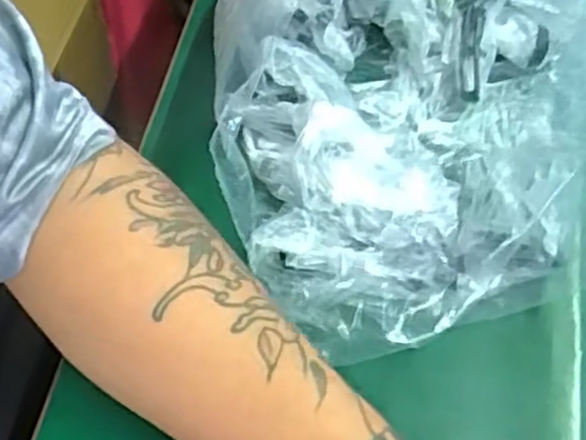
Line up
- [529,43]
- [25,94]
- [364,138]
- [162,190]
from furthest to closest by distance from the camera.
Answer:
[529,43]
[364,138]
[162,190]
[25,94]

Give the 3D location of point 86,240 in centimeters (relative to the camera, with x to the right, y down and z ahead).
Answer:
(-9.4, 0.9, 32.7)

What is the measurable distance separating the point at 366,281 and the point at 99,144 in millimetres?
149

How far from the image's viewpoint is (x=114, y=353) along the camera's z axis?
339mm

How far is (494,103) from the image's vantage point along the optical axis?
453 millimetres

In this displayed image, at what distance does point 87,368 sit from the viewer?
35.5cm

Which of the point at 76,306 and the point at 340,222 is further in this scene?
the point at 340,222

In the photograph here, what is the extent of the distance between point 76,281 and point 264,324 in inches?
3.43

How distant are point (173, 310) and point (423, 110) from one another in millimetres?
202

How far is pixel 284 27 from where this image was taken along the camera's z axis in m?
0.43

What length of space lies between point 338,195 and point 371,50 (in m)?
0.13

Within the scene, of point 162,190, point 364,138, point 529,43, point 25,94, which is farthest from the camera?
point 529,43

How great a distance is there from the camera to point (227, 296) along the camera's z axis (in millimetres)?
332

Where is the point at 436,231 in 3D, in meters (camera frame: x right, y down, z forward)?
(0.072, 0.005, 0.394)

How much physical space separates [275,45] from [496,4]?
12.9 cm

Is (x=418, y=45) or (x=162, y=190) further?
(x=418, y=45)

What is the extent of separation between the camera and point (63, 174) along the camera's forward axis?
1.078ft

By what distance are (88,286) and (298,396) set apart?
0.10m

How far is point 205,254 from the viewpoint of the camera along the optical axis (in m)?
0.34

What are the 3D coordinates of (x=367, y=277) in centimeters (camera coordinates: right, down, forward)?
(3.6, 2.8, 38.0)

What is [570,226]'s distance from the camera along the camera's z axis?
379mm

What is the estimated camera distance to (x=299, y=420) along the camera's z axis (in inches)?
12.14

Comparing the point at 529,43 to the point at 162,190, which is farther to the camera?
the point at 529,43
